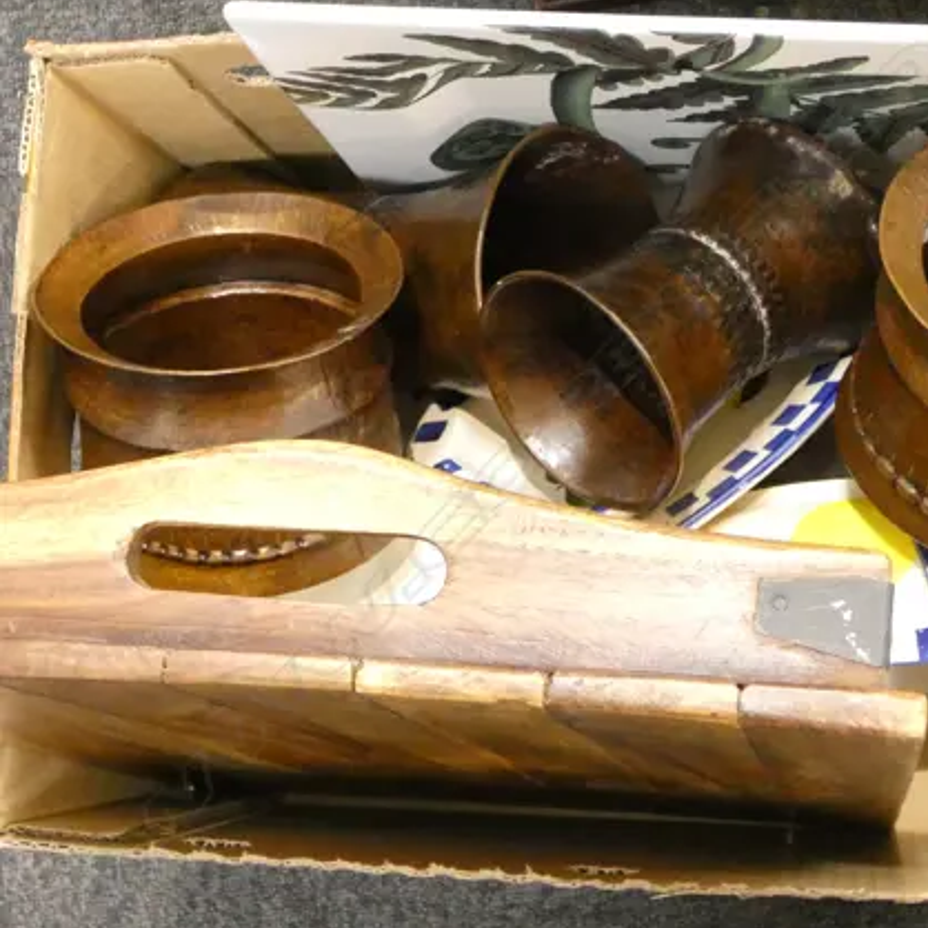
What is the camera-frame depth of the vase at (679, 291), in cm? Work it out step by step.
Edges: (525, 450), (872, 161)
True size across the line of sight: about 19.4 cm
Size in pixels = sqrt((872 - 525)^2 + (450 - 161)^2) = 452 px
Focal length: about 2580 px
Distance = focal length * true size / size in pixels = 2580 * 19.4 / 452 = 110.7 cm
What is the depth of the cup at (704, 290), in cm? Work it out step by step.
Edges: (525, 450), (872, 160)
True size across the line of sight: about 19.4 cm
Size in pixels = sqrt((872 - 525)^2 + (450 - 160)^2) = 452 px
Distance = focal length * true size / size in pixels = 2580 * 19.4 / 452 = 110.7 cm
